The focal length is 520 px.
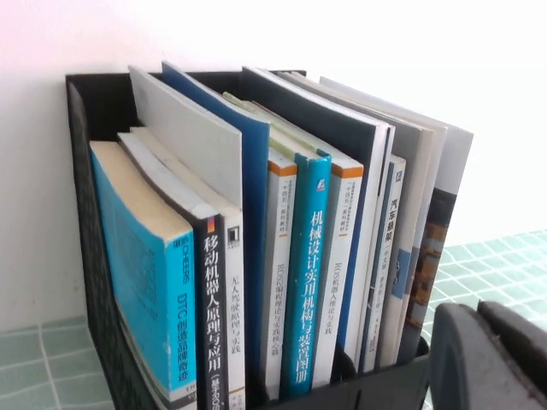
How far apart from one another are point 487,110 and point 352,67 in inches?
11.13

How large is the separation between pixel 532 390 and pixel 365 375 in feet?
1.282

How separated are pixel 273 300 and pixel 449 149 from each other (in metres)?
0.173

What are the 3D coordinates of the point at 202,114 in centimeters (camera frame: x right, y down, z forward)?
(-4.6, -6.1, 33.3)

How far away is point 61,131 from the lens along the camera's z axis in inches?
20.88

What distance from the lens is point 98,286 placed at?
51.8cm

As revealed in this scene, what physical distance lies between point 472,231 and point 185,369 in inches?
28.88

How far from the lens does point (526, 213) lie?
1002 mm

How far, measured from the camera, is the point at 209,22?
0.549 meters

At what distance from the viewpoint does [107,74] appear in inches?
20.23

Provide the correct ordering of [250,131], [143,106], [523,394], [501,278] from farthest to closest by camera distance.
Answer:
[501,278] > [143,106] > [250,131] > [523,394]

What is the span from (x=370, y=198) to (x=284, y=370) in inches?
6.09

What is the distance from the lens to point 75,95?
1.506 feet

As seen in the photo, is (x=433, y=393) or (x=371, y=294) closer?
(x=433, y=393)

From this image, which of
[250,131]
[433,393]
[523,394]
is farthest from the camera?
[250,131]

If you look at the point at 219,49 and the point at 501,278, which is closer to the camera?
the point at 219,49

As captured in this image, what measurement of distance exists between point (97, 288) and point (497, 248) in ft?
2.398

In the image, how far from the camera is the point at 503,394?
7.9 centimetres

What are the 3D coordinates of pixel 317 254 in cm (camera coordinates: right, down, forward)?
(3.1, 3.1, 36.7)

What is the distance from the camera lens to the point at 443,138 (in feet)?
1.252

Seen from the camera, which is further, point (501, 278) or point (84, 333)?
point (501, 278)

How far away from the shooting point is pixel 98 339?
567 mm

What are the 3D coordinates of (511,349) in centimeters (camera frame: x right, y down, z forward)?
(4.2, 2.5, 9.3)
